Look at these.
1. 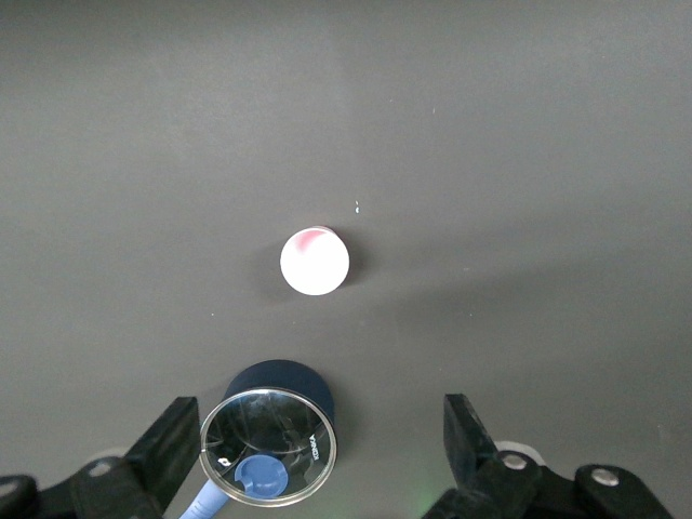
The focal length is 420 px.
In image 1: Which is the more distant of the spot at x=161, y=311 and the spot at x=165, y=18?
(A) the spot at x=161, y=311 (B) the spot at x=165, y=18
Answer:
(A) the spot at x=161, y=311
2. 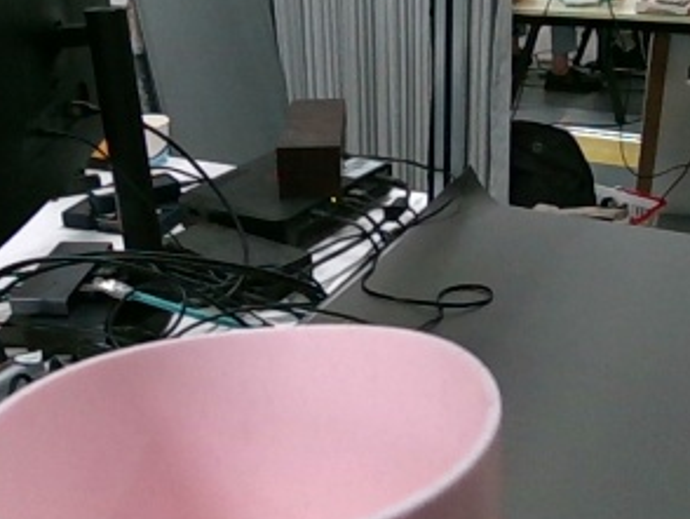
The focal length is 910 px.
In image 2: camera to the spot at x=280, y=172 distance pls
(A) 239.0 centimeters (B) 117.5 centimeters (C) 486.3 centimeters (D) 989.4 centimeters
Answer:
(B) 117.5 centimeters
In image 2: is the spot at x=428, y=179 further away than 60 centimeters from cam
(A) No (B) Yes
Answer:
(B) Yes
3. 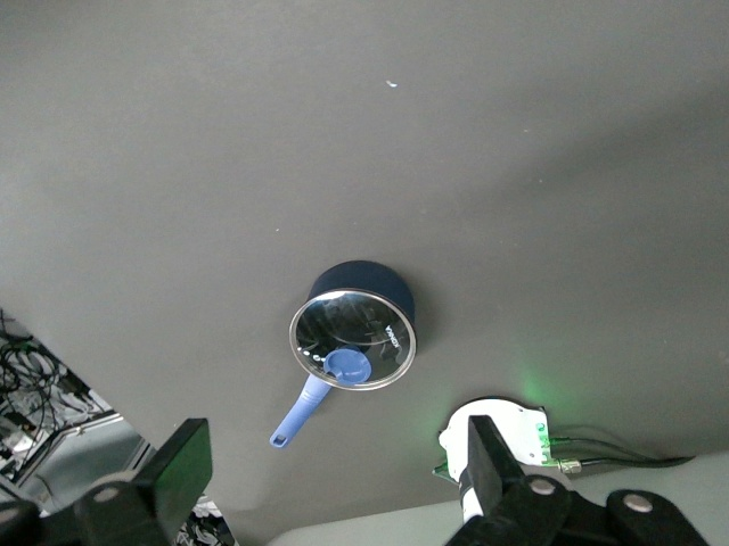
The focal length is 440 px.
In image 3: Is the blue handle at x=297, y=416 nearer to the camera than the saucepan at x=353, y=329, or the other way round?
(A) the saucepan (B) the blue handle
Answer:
(A) the saucepan
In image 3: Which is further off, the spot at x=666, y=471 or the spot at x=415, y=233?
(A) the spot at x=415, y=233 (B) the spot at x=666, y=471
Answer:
(B) the spot at x=666, y=471
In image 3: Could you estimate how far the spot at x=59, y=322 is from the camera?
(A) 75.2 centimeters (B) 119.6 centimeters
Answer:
(A) 75.2 centimeters
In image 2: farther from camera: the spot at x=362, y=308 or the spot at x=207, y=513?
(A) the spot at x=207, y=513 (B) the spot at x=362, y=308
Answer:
(B) the spot at x=362, y=308
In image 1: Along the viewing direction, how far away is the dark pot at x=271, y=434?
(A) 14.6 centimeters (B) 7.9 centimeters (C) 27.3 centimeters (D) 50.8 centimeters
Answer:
(D) 50.8 centimeters
